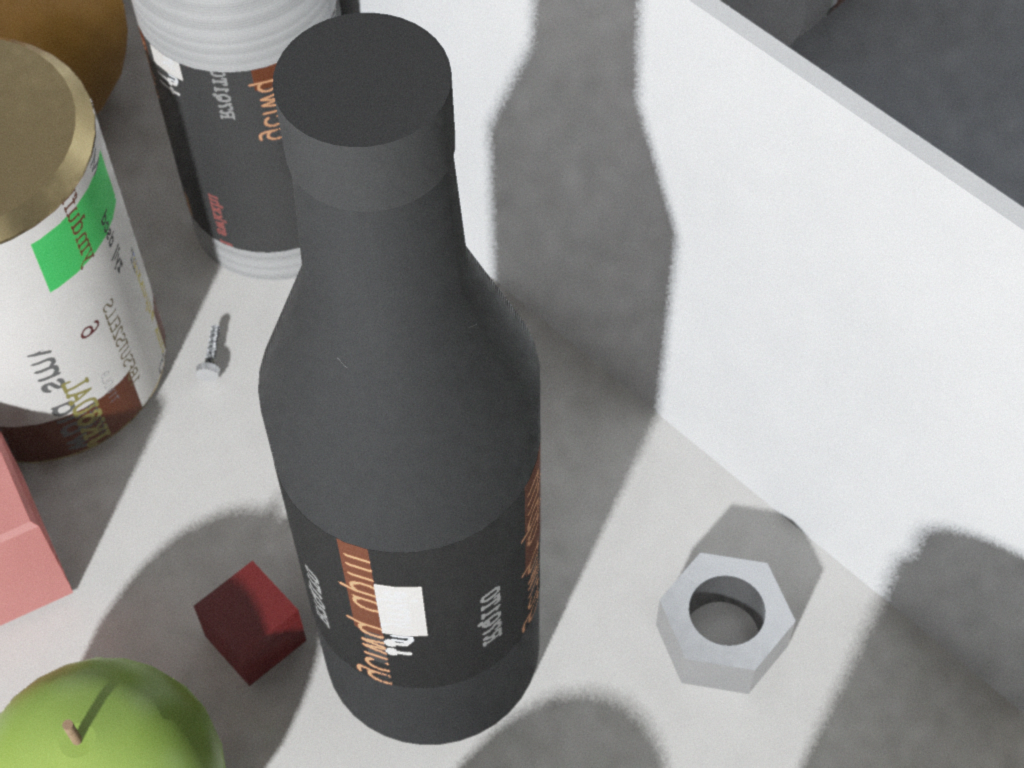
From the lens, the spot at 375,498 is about 13.9 in away.
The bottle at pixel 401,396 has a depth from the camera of 13.3 in.
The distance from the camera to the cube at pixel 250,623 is 18.4 in.
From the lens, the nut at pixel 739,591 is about 19.0 in away.
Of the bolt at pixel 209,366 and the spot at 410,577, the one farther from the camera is the bolt at pixel 209,366.
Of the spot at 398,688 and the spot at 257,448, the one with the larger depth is the spot at 257,448.
